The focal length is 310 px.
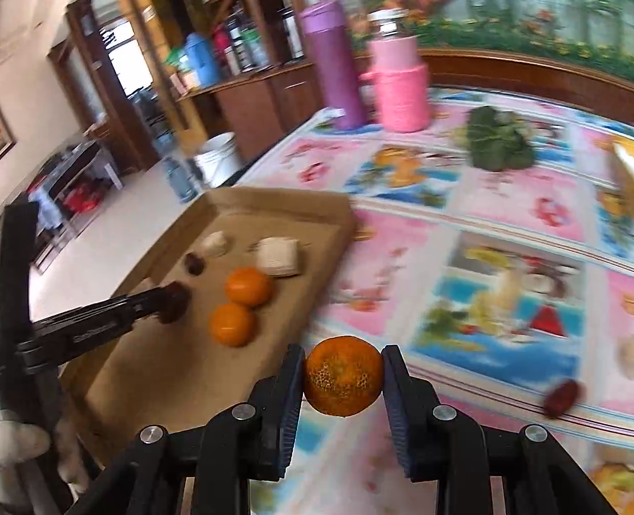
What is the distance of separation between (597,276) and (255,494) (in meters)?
0.310

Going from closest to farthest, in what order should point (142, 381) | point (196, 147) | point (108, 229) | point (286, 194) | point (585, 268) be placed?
point (585, 268)
point (142, 381)
point (286, 194)
point (196, 147)
point (108, 229)

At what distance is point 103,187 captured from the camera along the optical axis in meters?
3.365

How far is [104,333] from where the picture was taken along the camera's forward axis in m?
0.150

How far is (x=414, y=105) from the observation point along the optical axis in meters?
0.385

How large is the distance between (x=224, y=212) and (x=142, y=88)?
4547 mm

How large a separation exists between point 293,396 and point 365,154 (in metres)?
0.365

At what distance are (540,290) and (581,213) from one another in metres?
0.126

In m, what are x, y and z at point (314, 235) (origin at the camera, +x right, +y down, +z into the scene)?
(-0.003, -0.021, 0.302)

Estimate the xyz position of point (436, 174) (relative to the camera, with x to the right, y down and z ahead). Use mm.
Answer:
(135, -97, 328)

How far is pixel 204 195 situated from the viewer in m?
0.369

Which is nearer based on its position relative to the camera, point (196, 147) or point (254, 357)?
point (254, 357)

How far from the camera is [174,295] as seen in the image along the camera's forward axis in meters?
0.273

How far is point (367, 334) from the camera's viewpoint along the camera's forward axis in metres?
0.216

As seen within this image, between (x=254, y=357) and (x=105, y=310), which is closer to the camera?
(x=105, y=310)

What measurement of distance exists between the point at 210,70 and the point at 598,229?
187.7cm

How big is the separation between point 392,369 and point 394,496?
0.344 feet

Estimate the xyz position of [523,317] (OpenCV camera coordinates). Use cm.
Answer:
(14.9, 4.2, 18.5)

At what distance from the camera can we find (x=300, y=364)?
0.359 feet

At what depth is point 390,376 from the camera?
9.9 centimetres

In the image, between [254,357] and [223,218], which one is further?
[223,218]

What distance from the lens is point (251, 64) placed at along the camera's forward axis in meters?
1.514

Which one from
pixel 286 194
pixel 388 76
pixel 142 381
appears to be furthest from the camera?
pixel 388 76
